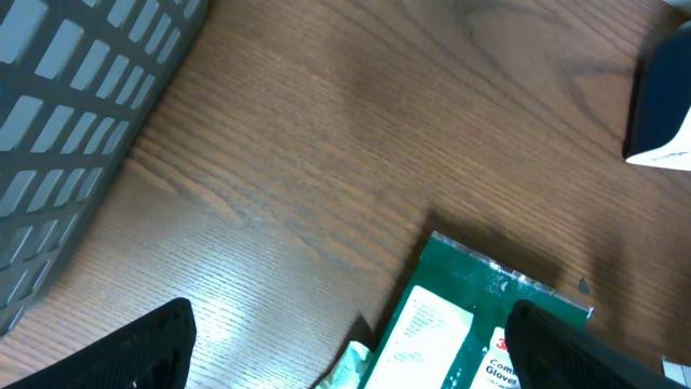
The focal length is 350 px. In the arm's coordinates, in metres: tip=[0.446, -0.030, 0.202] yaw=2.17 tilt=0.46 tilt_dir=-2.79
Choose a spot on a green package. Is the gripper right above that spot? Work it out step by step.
Green package: at (443, 347)
Where the gripper would land: (317, 230)
Error right in the picture ≈ 0.099 m
Error up in the picture ≈ -0.088 m
Picture right, in the arm's axes = (cos(yaw), sin(yaw)) = (cos(2.17), sin(2.17)) = (-0.564, 0.826)
Picture up, in the arm's axes = (-sin(yaw), cos(yaw)) = (-0.826, -0.564)
Move = error right · picture right + error up · picture up = 0.099 · (-0.564, 0.826) + (-0.088) · (-0.826, -0.564) = (0.017, 0.131) m
Target = tip + move = (0.446, -0.030) + (0.017, 0.131) = (0.463, 0.101) m
Distance to move = √(0.017² + 0.131²) = 0.132 m
Lined up (within 0.02 m)? 0.132 ≥ 0.02, so no
